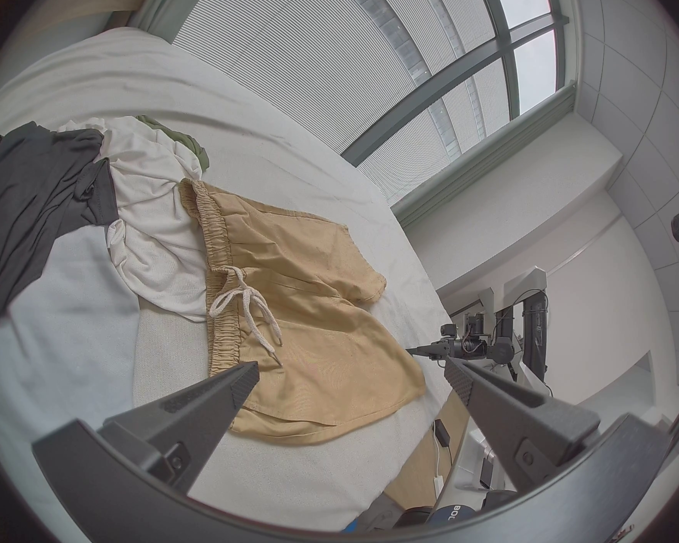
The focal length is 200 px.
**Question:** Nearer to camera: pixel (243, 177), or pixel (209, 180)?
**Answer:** Pixel (209, 180).

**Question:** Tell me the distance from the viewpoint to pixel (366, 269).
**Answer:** Approximately 563 mm.

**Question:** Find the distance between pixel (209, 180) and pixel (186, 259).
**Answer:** Approximately 180 mm.

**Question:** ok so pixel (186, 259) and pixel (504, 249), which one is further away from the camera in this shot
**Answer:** Pixel (504, 249).

